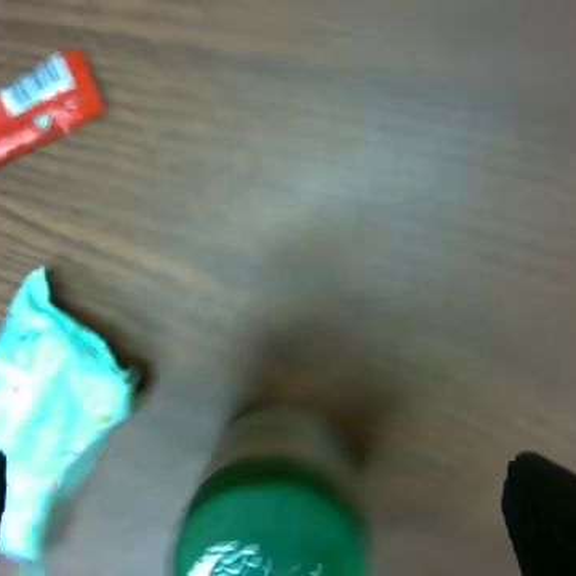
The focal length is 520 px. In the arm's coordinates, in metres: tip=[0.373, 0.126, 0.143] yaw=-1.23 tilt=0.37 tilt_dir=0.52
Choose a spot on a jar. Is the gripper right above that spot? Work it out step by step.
Jar: pixel (271, 512)
Spot straight below the gripper: (281, 339)
Offset right in the image ≈ 0.000 m
Offset up in the image ≈ -0.038 m
Image right, in the arm's axes = (cos(yaw), sin(yaw)) = (cos(-1.23), sin(-1.23)) = (0.334, -0.942)
Image up, in the arm's axes = (-sin(yaw), cos(yaw)) = (0.942, 0.334)
Move = offset right · image right + offset up · image up = 0.000 · (0.334, -0.942) + (-0.038) · (0.942, 0.334) = (-0.036, -0.013) m
New position = tip + move = (0.373, 0.126) + (-0.036, -0.013) = (0.337, 0.113) m
Length of the move = √((-0.036)² + (-0.013)²) = 0.038 m
Lined up (within 0.02 m)? 0.038 ≥ 0.02, so no
